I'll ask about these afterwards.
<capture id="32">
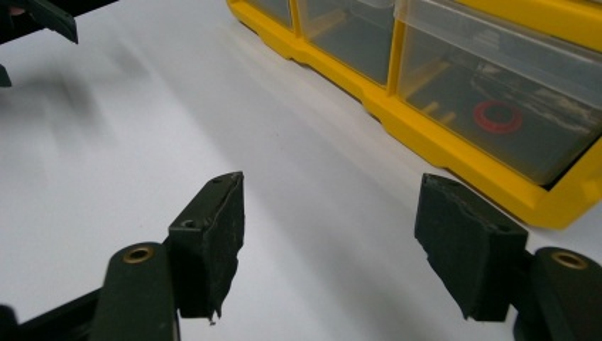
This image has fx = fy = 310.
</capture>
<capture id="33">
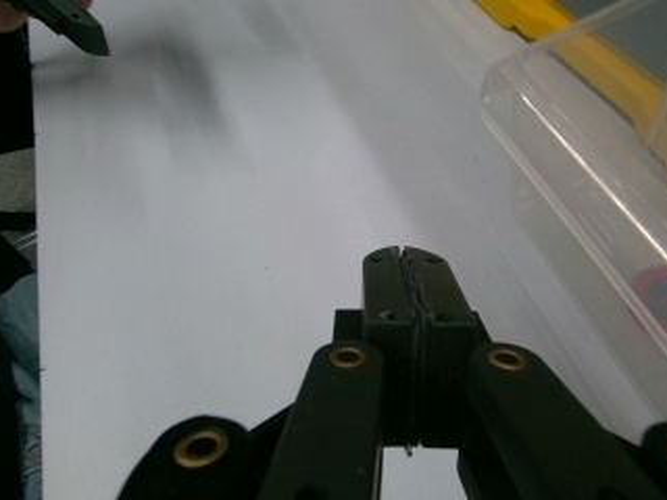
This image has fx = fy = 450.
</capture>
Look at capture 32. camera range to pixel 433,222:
9.3 cm
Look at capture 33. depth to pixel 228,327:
23.0 cm
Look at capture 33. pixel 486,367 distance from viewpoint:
6.9 cm
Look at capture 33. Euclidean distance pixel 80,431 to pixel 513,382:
22.8 cm
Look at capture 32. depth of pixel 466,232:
7.7 cm
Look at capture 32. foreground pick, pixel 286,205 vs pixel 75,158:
Pixel 286,205
